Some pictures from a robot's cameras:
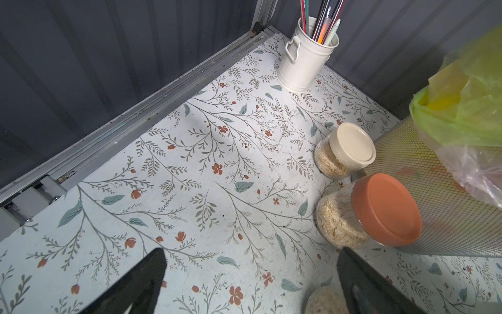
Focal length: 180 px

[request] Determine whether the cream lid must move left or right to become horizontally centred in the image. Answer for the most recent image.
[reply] left
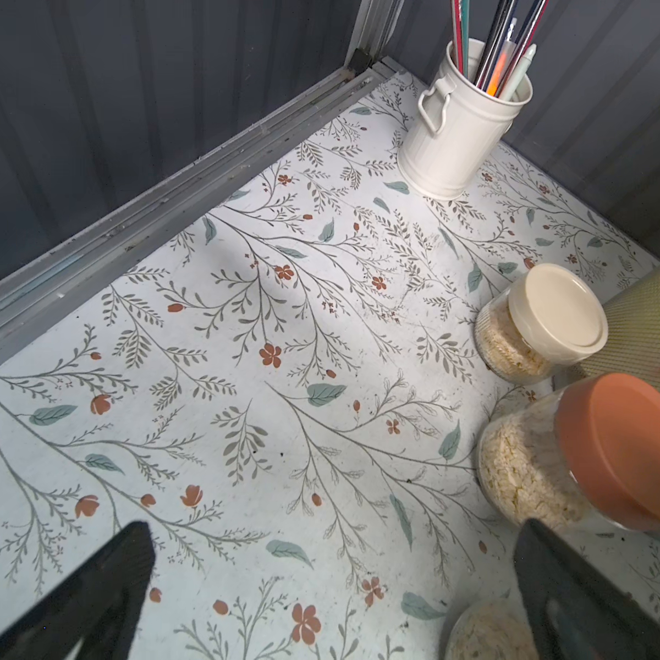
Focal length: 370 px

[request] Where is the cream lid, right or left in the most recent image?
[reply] right
